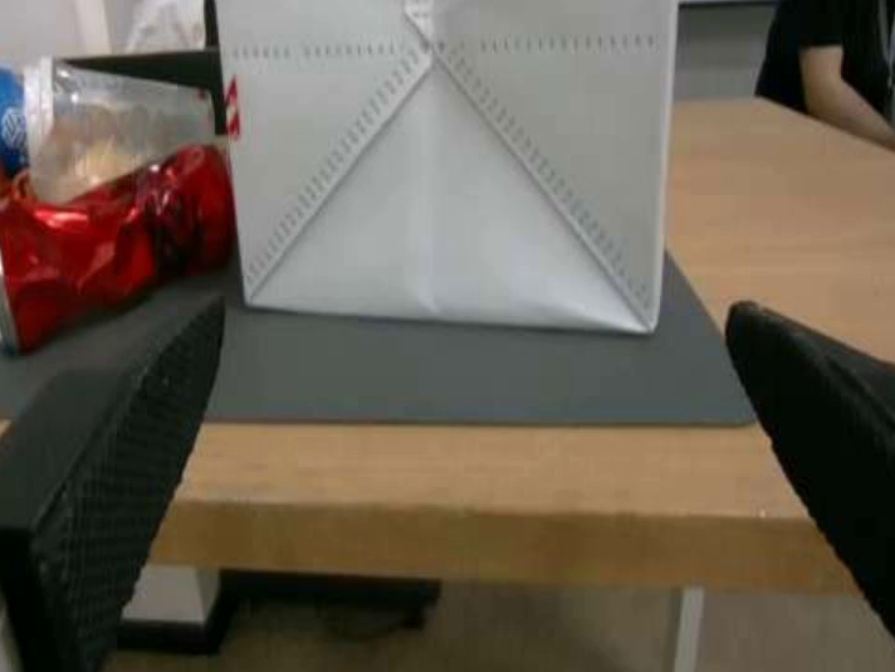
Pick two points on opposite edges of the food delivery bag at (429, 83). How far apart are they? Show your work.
True size ≈ 19.2 cm
Edge pixels: (224, 83), (671, 83)
Size in the image = 671 - 224 = 447 px
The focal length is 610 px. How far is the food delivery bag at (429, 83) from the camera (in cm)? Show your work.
Depth = focal length · true size / size in the image = 610 · 19.2 / 447 = 26.2 cm
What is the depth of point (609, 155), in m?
0.247
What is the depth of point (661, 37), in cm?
23.1
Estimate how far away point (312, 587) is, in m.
1.151
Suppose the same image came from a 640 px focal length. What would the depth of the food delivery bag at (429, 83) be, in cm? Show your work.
Depth = focal length · true size / size in the image = 640 · 19.2 / 447 = 27.5 cm
